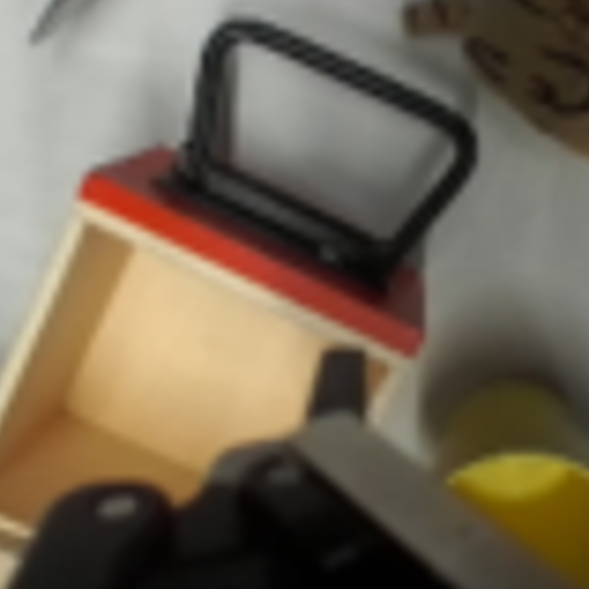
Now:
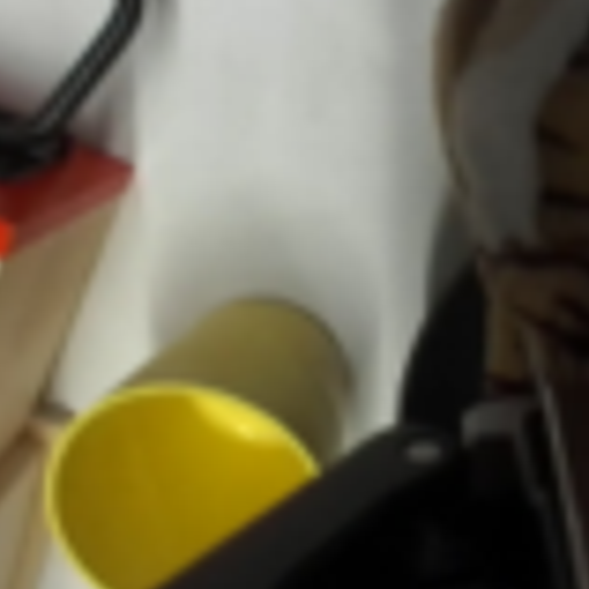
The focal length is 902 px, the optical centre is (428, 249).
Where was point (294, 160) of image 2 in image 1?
[553, 266]
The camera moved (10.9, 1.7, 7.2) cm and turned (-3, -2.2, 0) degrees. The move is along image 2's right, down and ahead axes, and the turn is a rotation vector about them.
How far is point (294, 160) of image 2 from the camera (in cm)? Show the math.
Match in image 1: (553, 266)
Lens distortion: small
Corrected for the turn = (553, 266) rotated by (3, 2.2, 0) degrees = (589, 219)
Shift in x = 589 − 294 = 295 px
Pixels from centre = 589 − 428 = 161 px
Depth = (focal length × move right − pixels from centre × move ahead) / shift = (902 × 10.9 − 161 × 7.2) / 295 = (9831.8 − 1159.2) / 295 = 8672.6 / 295 = 29.4 cm
